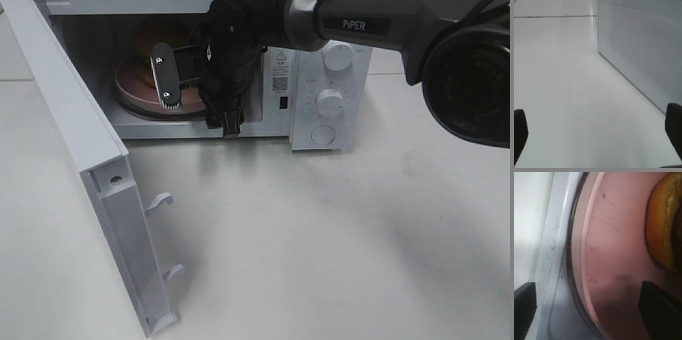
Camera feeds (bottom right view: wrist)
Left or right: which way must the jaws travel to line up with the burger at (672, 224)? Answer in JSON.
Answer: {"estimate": "right"}
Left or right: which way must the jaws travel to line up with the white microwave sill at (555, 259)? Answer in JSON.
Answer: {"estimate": "left"}
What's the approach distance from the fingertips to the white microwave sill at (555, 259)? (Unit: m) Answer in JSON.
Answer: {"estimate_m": 0.02}
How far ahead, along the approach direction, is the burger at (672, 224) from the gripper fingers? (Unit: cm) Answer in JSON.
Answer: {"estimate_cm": 5}
